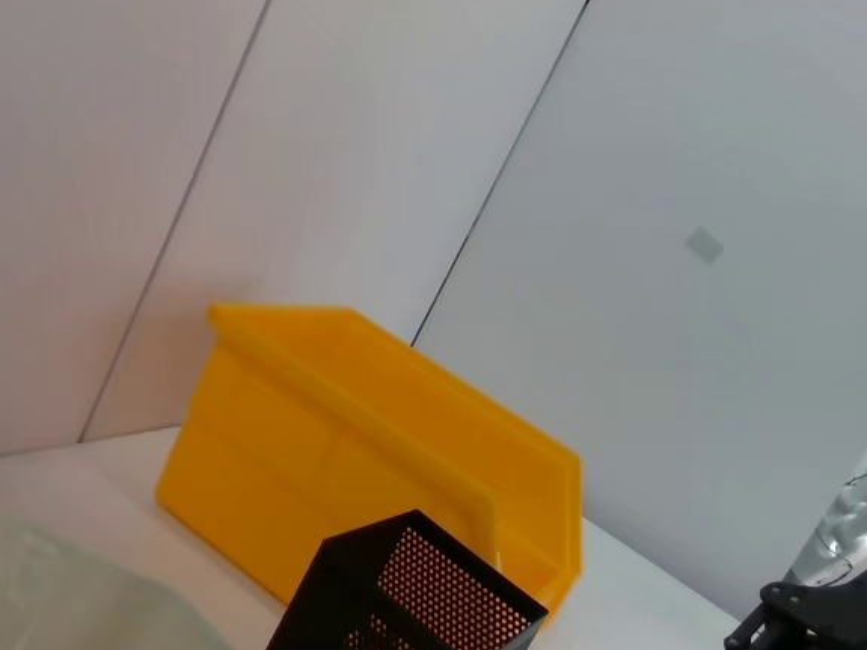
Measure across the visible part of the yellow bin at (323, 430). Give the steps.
Actual size: about 22.6 cm
Edge pixels: (176, 447), (579, 468)
Size in the image = sqrt((579 - 176)^2 + (468 - 447)^2) = 404 px
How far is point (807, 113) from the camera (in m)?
0.765
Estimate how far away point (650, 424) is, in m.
0.830
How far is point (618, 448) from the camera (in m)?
0.841
